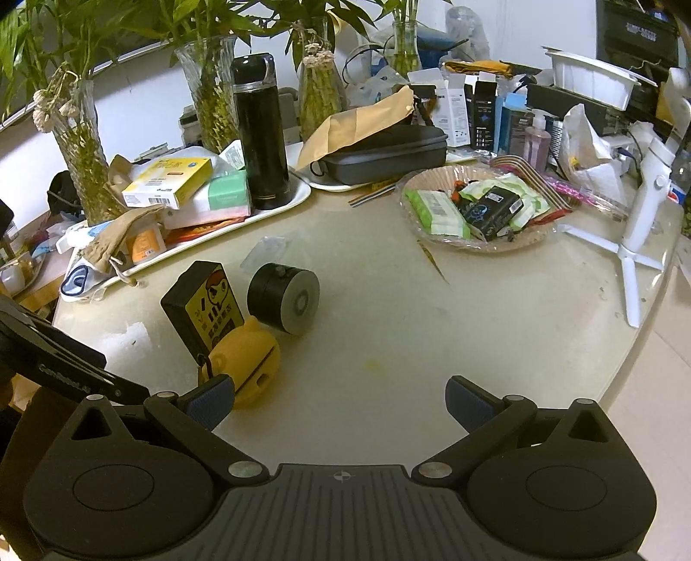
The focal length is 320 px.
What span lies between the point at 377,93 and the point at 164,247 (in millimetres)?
526

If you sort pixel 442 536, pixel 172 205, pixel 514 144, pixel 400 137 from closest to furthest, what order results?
pixel 442 536 → pixel 172 205 → pixel 400 137 → pixel 514 144

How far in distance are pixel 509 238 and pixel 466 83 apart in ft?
1.355

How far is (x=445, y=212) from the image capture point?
1.240ft

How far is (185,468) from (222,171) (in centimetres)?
48.8

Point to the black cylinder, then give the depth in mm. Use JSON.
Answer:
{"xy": [283, 298], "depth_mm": 259}

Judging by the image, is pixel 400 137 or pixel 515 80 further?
pixel 515 80

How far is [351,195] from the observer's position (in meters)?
0.500

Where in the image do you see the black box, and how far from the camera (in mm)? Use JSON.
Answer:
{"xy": [203, 307], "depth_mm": 230}

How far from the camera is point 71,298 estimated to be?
33.1 cm

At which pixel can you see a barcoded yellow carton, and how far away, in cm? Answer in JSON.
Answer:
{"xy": [169, 181], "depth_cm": 38.6}

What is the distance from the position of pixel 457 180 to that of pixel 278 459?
1.571 feet

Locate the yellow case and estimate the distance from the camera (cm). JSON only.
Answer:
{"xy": [246, 367], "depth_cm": 22.3}

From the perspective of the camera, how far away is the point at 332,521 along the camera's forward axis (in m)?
0.043

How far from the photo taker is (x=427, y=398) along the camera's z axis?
0.796 feet

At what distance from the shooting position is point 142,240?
36.4 cm

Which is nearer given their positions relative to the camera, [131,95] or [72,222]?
[72,222]

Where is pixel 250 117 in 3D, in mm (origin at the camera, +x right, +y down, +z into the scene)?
(-127, -253, 384)

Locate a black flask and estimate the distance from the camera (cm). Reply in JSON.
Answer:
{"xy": [259, 134], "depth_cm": 40.4}

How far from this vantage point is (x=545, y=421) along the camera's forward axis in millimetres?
74

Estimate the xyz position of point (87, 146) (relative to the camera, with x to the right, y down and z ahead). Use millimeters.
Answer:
(-437, -263, 379)

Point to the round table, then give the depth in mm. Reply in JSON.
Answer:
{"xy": [432, 328], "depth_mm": 293}

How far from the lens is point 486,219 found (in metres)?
0.356
